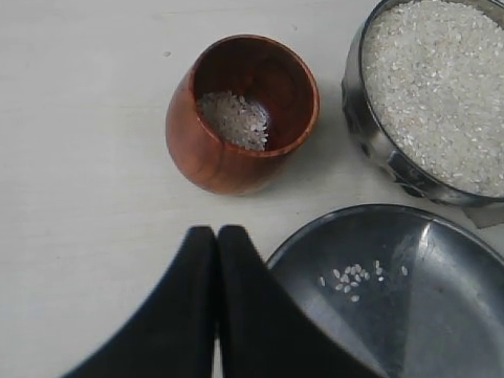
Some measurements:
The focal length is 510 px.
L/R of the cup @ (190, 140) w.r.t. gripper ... Left.
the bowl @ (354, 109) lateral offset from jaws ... Right: 7.9 cm.
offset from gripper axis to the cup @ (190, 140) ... Left: 1.1 cm; down: 2.0 cm.
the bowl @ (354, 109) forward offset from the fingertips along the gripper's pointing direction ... 17.3 cm.
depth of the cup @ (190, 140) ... 24.7 cm.
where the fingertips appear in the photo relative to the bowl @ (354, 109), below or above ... Below.
